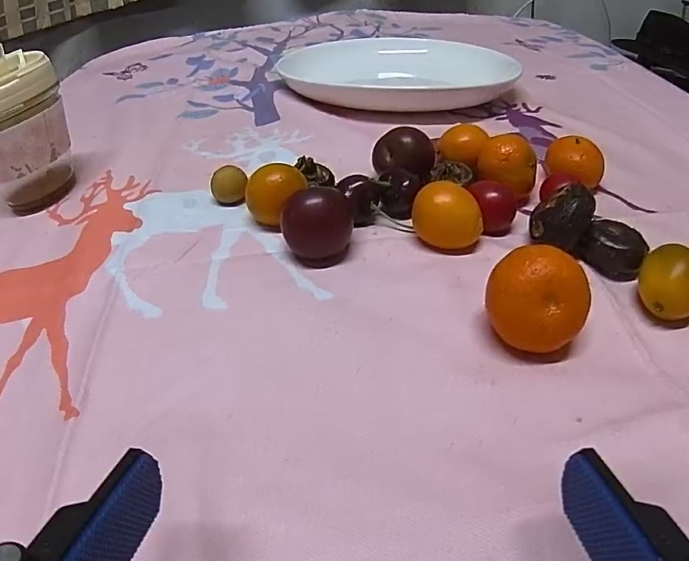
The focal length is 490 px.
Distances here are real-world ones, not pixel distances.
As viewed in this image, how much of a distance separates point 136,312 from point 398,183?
0.529 ft

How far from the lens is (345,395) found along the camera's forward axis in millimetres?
186

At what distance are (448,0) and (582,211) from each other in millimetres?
1227

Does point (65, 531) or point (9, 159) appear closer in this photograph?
point (65, 531)

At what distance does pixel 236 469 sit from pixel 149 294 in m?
0.119

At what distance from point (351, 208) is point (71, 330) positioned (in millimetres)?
160

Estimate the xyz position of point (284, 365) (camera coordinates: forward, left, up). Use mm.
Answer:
(199, 25, -35)

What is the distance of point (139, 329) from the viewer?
0.221m

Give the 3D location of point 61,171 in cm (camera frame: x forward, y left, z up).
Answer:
(34.2, 22.8, 9.2)

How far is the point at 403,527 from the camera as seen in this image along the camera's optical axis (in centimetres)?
13.9

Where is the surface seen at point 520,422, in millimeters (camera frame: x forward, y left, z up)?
(168, -66, -52)

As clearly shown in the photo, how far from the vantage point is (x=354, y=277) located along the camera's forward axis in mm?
244

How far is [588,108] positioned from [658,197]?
184 millimetres

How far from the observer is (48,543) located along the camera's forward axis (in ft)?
0.219

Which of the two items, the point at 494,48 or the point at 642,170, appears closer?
the point at 642,170

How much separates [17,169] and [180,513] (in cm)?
30.3

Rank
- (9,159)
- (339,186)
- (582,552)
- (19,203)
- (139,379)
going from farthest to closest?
1. (19,203)
2. (9,159)
3. (339,186)
4. (139,379)
5. (582,552)

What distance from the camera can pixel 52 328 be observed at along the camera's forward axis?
22.5 cm

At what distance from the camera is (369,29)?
703 millimetres

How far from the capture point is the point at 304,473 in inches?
6.20

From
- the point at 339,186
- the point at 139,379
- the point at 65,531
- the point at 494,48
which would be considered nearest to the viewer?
the point at 65,531

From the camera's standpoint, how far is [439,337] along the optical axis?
20.8cm

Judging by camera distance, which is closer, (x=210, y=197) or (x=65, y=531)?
(x=65, y=531)
